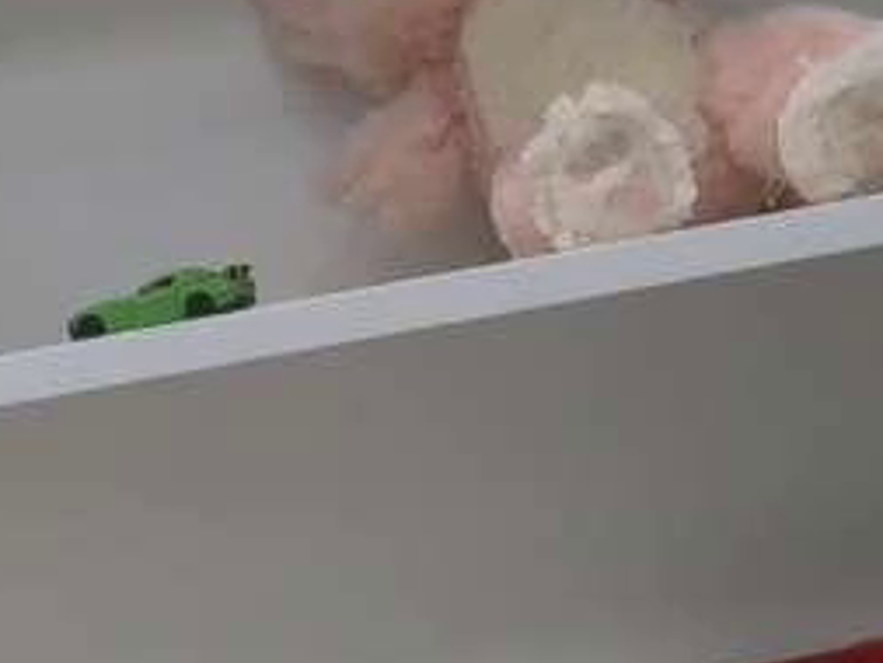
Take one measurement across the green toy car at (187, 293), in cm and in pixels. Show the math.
Real size ≈ 7.9 cm
Edges: (71, 317), (252, 281)
Size in pixels = √((252 − 71)² + (317 − 281)²) = 185 px
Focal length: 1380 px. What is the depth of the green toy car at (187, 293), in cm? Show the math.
Distance from the camera = focal length × real size / size in pixels = 1380 × 7.9 / 185 = 58.9 cm
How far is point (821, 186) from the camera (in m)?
0.548
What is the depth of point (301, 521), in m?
0.738
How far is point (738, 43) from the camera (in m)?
0.583
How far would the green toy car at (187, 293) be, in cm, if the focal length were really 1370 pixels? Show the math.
Distance from the camera = focal length × real size / size in pixels = 1370 × 7.9 / 185 = 58.5 cm
